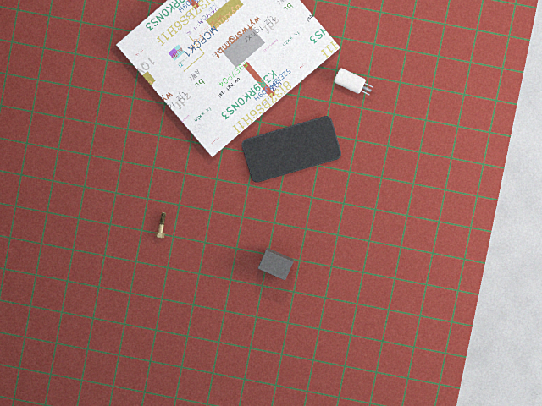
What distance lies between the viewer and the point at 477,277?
240.6 centimetres

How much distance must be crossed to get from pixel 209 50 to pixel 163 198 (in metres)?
0.243

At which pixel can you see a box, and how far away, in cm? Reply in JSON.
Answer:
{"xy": [226, 59], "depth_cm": 236.9}

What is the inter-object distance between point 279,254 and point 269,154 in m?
0.156

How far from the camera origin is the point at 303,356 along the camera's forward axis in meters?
2.422

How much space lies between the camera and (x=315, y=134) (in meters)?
2.387

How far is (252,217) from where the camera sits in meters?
2.407

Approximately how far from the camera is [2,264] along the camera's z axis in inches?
95.37

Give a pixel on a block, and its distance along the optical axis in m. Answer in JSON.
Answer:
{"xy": [275, 264], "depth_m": 2.370}

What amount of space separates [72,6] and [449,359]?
0.808 m

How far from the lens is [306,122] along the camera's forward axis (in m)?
2.386

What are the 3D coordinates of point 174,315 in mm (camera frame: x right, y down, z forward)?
(-151, 178, 2422)

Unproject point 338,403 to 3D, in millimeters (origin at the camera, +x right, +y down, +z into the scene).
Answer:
(106, 316, 2426)

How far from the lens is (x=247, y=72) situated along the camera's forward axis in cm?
237.0

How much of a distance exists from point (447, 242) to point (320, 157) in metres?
0.239

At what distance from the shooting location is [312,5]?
238.1 centimetres
